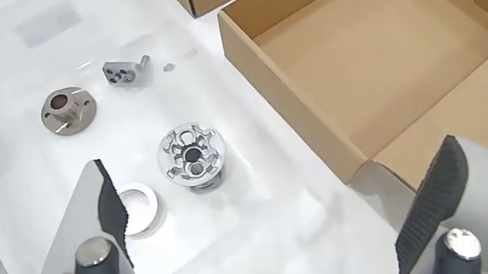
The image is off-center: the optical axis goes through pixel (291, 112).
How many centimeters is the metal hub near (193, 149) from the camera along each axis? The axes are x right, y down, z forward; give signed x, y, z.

(-9.0, 2.4, 31.4)

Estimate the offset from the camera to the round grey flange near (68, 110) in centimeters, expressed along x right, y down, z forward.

(-21.8, -1.5, 32.2)

